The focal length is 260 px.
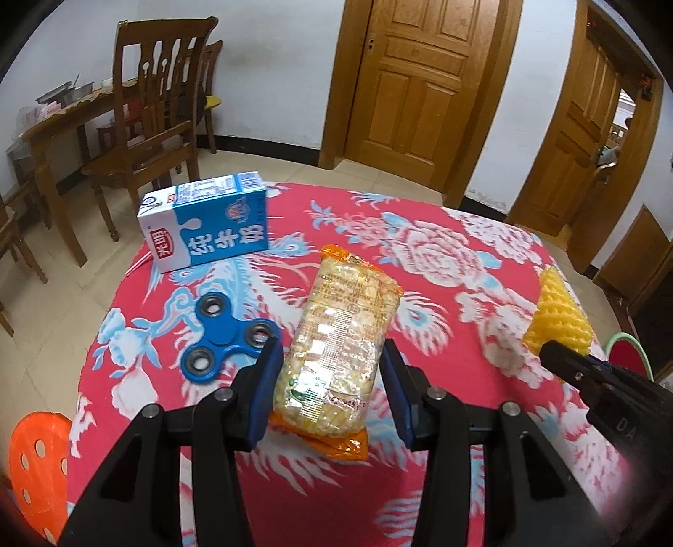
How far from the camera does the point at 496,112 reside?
103.4 cm

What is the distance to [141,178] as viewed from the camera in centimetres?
65.6

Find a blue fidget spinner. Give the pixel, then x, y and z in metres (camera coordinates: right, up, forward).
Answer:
[229, 337], at (-0.069, -0.039, 0.158)

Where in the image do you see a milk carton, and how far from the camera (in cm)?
(206, 225), 18.8 cm

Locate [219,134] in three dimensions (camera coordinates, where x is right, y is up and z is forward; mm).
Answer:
(-890, 1123, 1655)

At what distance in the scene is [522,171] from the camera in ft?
3.95

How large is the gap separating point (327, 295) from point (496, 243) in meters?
0.30

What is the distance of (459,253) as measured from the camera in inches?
10.91

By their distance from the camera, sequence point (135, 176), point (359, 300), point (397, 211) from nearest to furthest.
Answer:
point (359, 300) → point (397, 211) → point (135, 176)

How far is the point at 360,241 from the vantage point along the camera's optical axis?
0.851ft

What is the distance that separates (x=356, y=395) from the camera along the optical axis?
9.8 centimetres

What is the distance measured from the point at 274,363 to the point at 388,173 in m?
1.89

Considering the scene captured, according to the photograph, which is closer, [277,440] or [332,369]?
[332,369]

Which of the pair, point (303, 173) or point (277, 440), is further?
point (303, 173)

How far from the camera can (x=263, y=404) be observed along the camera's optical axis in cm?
8.2

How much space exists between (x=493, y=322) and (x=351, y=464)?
0.18 metres

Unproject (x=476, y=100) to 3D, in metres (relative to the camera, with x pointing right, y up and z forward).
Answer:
(0.885, 1.101, 1.147)

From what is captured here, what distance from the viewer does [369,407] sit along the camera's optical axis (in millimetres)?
149

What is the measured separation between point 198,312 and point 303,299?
82 millimetres
